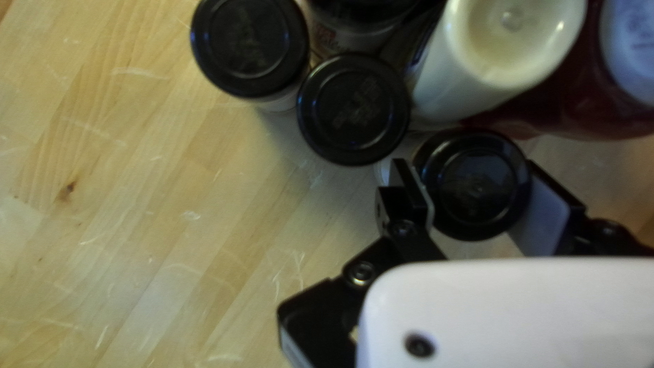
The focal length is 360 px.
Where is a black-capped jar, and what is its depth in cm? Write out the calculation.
Location: (248, 32)
Edge pixels: (195, 55), (308, 55)
Size in pixels = 308 − 195 = 113 px
Physical size ≈ 4.3 cm
Distance = focal length × physical size / size in pixels = 360 × 4.3 / 113 = 13.7 cm
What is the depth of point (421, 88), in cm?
13.4
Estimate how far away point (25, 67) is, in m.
0.235
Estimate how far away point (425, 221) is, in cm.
13.0
